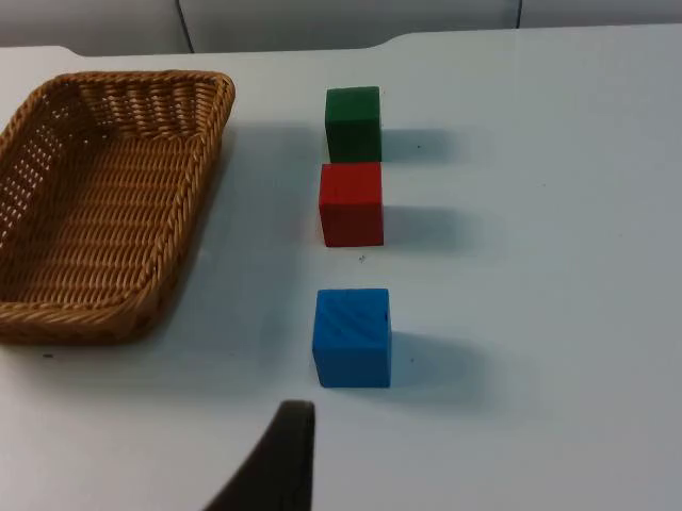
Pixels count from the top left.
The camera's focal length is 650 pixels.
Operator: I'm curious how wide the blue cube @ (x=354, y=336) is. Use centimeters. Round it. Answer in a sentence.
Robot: The physical width of the blue cube @ (x=354, y=336) comes out to 5 cm.
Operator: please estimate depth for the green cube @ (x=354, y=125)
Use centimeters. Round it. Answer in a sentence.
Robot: Relative to the camera, the green cube @ (x=354, y=125) sits at a depth of 57 cm.
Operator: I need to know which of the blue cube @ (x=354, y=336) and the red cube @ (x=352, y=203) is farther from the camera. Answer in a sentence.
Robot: Between the blue cube @ (x=354, y=336) and the red cube @ (x=352, y=203), the greater distance from the camera belongs to the red cube.
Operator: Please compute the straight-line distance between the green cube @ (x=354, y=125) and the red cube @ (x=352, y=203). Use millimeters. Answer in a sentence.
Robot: From the green cube @ (x=354, y=125) to the red cube @ (x=352, y=203) it is 99 mm.
